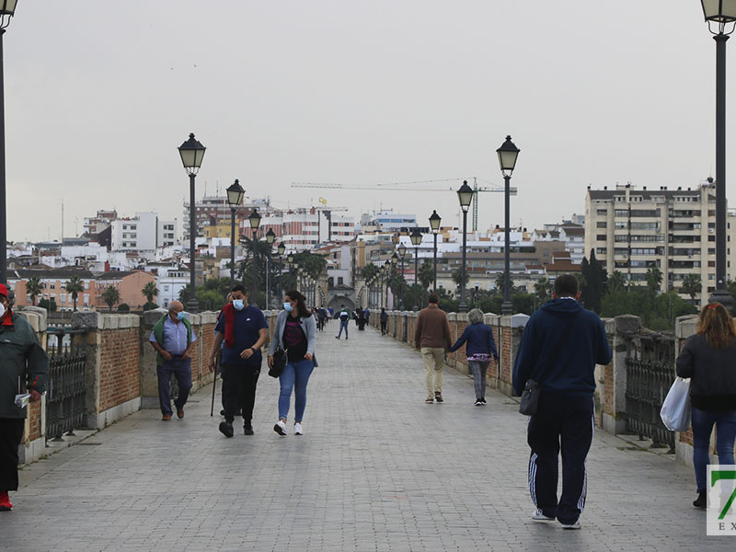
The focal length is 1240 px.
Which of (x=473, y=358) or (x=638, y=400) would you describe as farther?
(x=473, y=358)

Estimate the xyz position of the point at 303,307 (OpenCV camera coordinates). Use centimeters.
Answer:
(-79, 39, 1518)

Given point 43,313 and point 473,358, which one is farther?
point 473,358

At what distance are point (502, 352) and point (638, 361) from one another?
970 centimetres

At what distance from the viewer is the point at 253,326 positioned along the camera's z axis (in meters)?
15.4

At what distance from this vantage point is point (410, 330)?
173 feet

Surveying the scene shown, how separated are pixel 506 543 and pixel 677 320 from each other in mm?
4573

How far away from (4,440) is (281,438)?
570 centimetres

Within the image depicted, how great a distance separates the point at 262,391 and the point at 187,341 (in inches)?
246

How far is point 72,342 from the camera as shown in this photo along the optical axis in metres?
14.6

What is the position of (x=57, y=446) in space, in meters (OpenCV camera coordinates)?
(-3.38, 1.86, 13.53)

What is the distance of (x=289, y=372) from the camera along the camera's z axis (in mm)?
15197

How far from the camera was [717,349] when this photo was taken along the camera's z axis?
9071mm

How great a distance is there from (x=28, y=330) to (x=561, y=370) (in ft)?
13.1

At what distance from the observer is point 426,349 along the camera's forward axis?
21133mm

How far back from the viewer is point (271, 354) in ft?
49.6

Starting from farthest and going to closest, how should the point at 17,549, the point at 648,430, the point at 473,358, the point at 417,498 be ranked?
the point at 473,358
the point at 648,430
the point at 417,498
the point at 17,549

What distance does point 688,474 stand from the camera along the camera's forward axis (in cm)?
1175

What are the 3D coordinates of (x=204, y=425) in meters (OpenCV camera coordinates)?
(-2.18, 1.99, 16.55)

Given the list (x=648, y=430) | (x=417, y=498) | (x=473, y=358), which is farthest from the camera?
(x=473, y=358)

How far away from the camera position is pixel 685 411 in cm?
953

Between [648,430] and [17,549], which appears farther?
[648,430]

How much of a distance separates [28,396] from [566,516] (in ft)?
13.4
